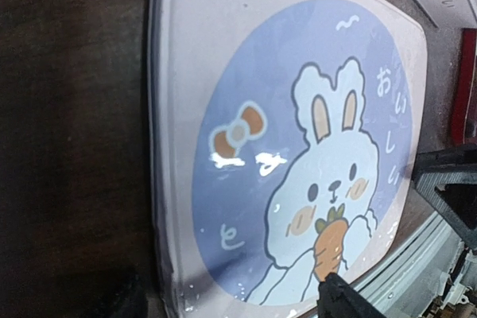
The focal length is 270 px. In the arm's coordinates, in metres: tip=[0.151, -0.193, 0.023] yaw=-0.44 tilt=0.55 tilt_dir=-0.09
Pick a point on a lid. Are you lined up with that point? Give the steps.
Lid: at (288, 72)
Spot straight below the gripper: (219, 274)
Error right in the picture ≈ 0.030 m
Error up in the picture ≈ 0.079 m
Picture right, in the arm's axes = (cos(yaw), sin(yaw)) = (cos(-0.44), sin(-0.44)) = (0.905, -0.426)
Picture up, in the arm's axes = (-sin(yaw), cos(yaw)) = (0.426, 0.905)
Move = error right × picture right + error up × picture up = 0.030 × (0.905, -0.426) + 0.079 × (0.426, 0.905) = (0.061, 0.059) m
Goal = tip + move = (0.151, -0.193) + (0.061, 0.059) = (0.212, -0.134) m
Length of the move = √(0.061² + 0.059²) = 0.085 m
Lined up (within 0.02 m)? 0.085 ≥ 0.02, so no
